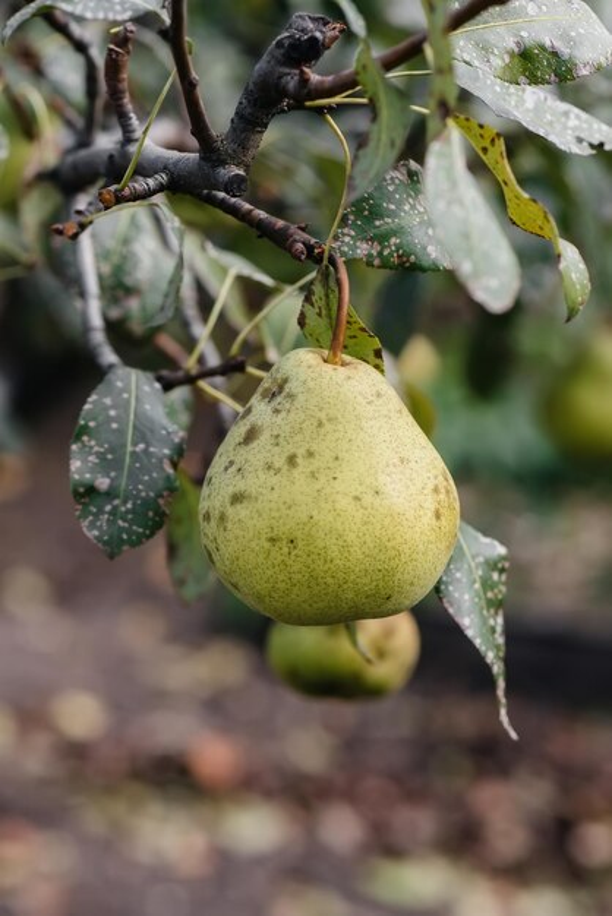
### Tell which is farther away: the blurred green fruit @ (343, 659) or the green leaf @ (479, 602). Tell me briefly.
The farther one is the blurred green fruit.

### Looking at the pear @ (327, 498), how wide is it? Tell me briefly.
Roughly 81 millimeters.

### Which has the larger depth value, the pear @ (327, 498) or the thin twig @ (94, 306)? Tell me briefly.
The thin twig is the more distant one.

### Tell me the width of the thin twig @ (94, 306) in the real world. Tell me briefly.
It measures about 7 millimeters.

